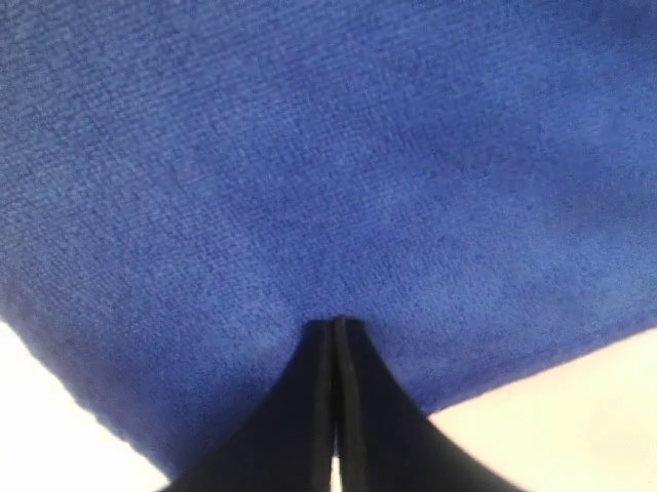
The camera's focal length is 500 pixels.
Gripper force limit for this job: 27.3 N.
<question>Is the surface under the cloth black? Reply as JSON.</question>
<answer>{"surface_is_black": false, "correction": "the surface is pale, whitish to cream"}</answer>
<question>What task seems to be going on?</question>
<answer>Handling or folding a cloth</answer>
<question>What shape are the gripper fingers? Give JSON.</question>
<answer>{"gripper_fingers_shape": "tapered, narrowing toward the tips"}</answer>
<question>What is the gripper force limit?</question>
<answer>The gripper force limit is 27.3 N.</answer>
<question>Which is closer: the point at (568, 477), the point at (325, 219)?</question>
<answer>The point at (325, 219)</answer>
